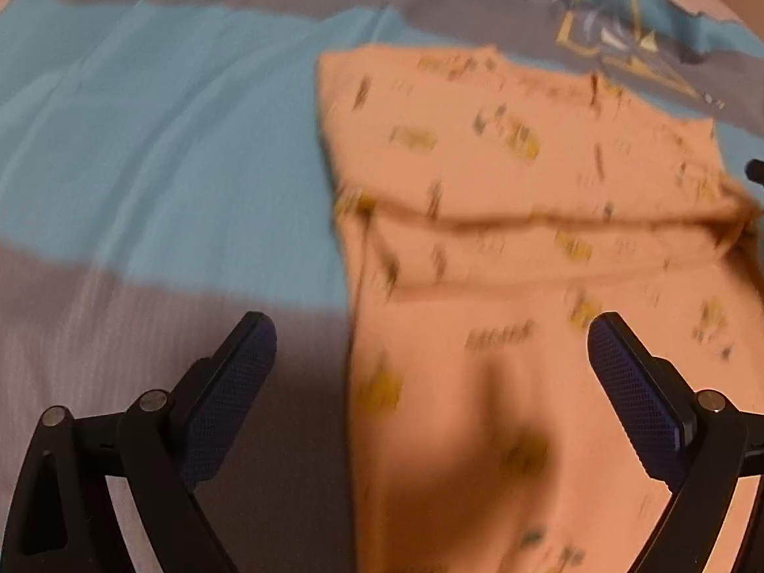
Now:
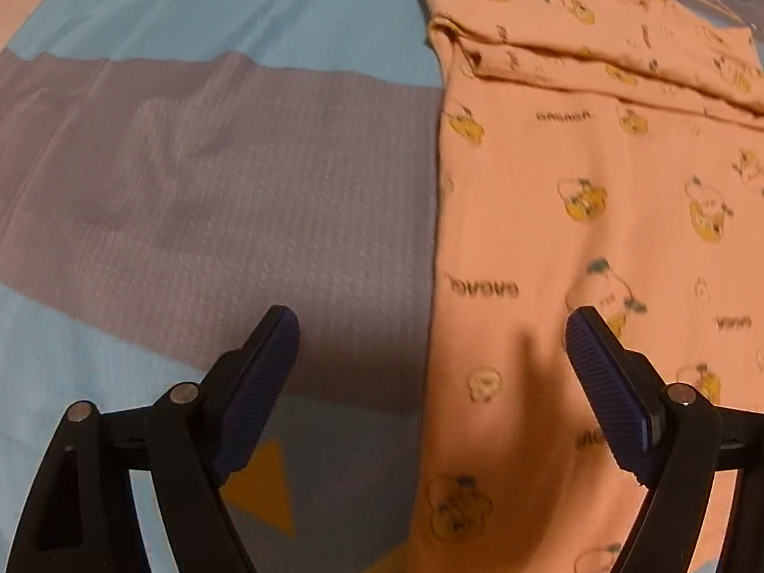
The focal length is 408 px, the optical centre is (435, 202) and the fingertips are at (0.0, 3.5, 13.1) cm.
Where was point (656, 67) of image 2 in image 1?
[611, 213]
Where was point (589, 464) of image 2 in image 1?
out of view
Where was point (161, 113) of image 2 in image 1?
[30, 348]
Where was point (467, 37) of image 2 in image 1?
[382, 217]
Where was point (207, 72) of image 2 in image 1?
[70, 289]
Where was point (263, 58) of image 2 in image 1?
[129, 268]
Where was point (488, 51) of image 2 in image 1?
[409, 254]
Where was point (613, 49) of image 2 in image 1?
[563, 198]
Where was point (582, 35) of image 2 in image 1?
[525, 185]
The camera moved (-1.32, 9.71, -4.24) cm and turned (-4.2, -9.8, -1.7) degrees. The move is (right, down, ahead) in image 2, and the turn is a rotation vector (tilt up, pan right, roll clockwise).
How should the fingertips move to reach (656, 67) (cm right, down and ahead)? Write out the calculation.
Match in image 1: (611, 213)
Lens distortion: too large to triangulate
Estimated depth ≈ 25.8 cm
Right of the camera ≈ 16.3 cm
Down from the camera ≈ -10.0 cm
Offset = (right, down, depth) − fingertips = (16.3, -10.0, 25.8) − (0.0, 3.5, 13.1) = (16.3, -13.5, 12.7) cm
Is that point where the fingertips would close? no
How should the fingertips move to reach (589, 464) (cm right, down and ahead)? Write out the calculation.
Match in image 1: out of view, so can't triangulate
Estimated depth ≈ 12.2 cm
Right of the camera ≈ 5.8 cm
Down from the camera ≈ 9.8 cm
Offset = (right, down, depth) − fingertips = (5.8, 9.8, 12.2) − (0.0, 3.5, 13.1) = (5.8, 6.3, -0.9) cm
Is that point where the fingertips would close? no
